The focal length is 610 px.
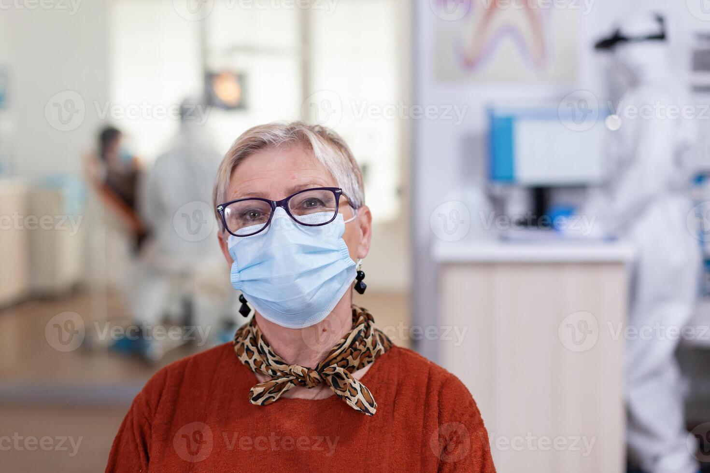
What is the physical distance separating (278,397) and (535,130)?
1.78 meters

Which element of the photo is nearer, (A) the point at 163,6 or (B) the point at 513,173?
(B) the point at 513,173

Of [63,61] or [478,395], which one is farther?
[63,61]

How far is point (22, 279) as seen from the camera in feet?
10.00

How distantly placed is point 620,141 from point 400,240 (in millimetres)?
1041

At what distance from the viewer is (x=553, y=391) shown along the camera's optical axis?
6.84 ft

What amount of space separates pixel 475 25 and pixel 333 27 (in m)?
0.68

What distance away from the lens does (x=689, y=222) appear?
2.43 meters

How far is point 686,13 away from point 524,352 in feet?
5.37

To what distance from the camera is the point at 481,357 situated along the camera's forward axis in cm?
212

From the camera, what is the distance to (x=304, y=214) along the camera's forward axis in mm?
1012

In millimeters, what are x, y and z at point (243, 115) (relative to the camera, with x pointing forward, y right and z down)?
(2926, -536, -583)

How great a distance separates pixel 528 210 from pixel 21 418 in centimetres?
250

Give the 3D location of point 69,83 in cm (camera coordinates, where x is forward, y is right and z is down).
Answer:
(291, -136, -73)

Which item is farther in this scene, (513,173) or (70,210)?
(70,210)

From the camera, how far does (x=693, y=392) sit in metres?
2.78

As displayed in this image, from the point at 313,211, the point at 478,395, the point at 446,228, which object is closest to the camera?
the point at 313,211

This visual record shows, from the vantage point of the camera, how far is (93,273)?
298 cm

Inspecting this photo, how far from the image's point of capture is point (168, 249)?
3029mm

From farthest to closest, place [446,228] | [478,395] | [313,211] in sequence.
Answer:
[446,228]
[478,395]
[313,211]

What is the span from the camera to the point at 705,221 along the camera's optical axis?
8.14ft

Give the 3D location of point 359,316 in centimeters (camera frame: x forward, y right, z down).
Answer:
(109, 1, 14)

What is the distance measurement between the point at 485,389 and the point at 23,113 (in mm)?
2480
